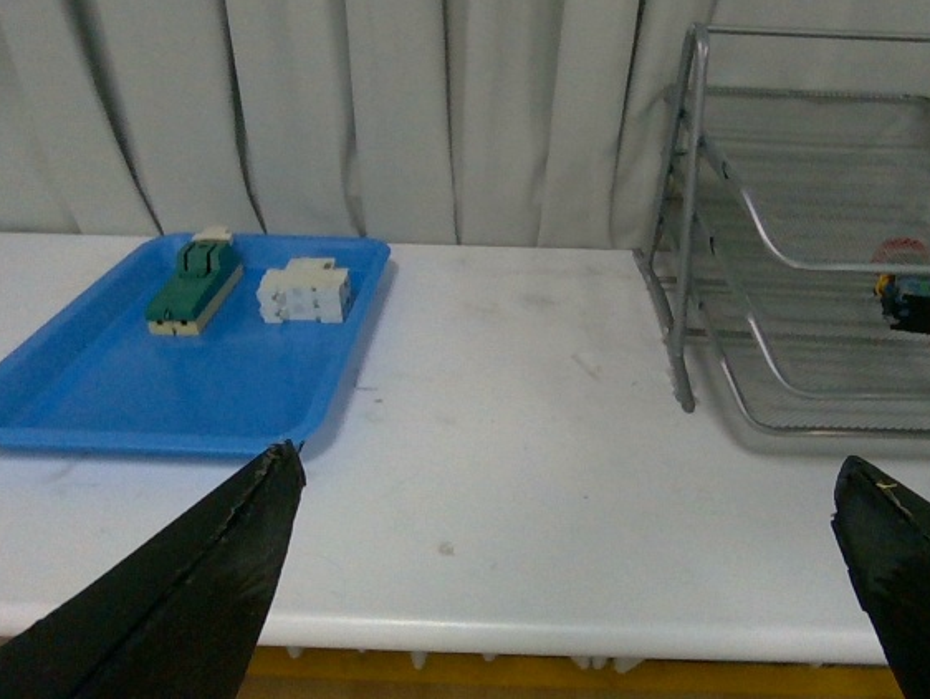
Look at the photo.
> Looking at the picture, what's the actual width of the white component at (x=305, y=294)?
Edge to edge, the white component at (x=305, y=294) spans 8.0 cm.
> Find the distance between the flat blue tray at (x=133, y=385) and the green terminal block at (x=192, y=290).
Measured point to point, the flat blue tray at (x=133, y=385) and the green terminal block at (x=192, y=290) are 10.6 cm apart.
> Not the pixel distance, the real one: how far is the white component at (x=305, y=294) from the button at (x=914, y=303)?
A straight line from the white component at (x=305, y=294) to the button at (x=914, y=303) would be 50.8 cm long.
